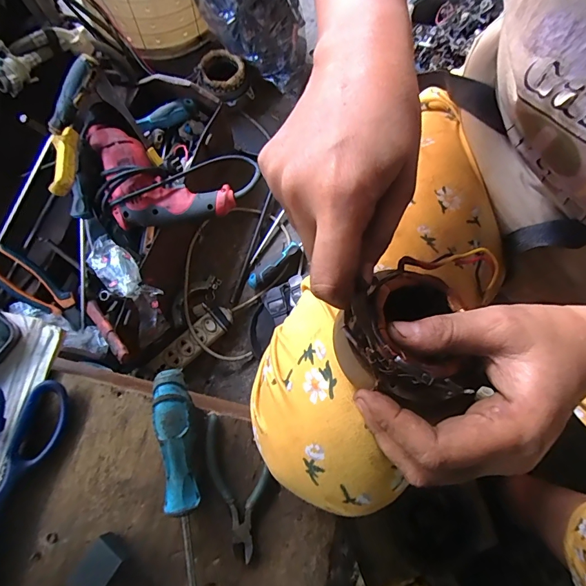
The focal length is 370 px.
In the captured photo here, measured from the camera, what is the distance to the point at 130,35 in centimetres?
71.8

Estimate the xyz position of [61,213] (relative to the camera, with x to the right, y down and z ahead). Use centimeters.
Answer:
(-36.1, -12.4, 57.9)

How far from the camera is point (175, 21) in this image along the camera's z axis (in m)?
0.719

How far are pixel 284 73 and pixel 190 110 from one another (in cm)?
20.3

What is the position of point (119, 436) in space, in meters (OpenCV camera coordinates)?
(-0.152, 0.126, 0.325)

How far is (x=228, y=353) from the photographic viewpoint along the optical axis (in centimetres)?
66.1

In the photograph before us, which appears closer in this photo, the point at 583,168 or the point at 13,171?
the point at 583,168

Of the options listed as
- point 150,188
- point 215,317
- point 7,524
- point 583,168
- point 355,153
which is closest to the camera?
point 355,153

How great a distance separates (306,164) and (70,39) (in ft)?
1.940

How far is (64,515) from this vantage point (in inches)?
12.24

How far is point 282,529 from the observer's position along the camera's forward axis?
12.27 inches

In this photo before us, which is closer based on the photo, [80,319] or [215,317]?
[80,319]

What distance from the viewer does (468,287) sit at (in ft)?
0.951

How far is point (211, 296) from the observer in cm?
67.5

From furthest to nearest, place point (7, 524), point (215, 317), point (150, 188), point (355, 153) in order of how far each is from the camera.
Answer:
1. point (215, 317)
2. point (150, 188)
3. point (7, 524)
4. point (355, 153)

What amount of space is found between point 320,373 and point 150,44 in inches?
31.93

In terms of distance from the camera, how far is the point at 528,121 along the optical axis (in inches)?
8.03

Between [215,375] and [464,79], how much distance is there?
1.796 feet

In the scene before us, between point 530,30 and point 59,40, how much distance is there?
2.061ft

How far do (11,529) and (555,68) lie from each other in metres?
0.484

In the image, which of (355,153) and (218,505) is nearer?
(355,153)

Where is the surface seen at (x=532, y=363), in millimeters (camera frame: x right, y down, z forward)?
(111, 33, 173)

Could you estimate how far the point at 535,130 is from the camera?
205 millimetres
